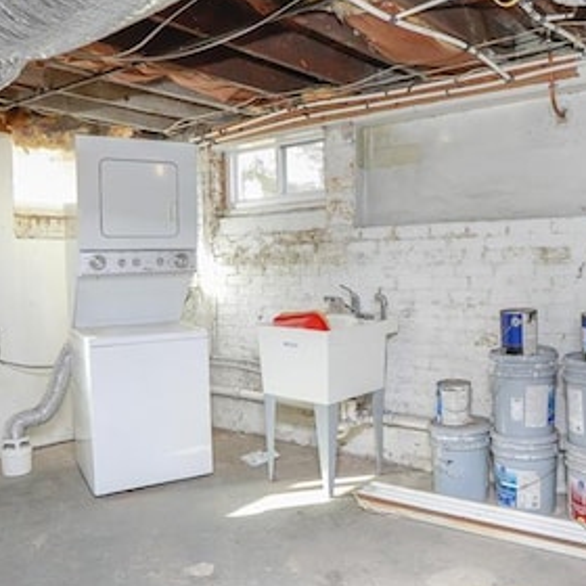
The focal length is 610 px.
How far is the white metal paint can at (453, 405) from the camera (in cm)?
309.8
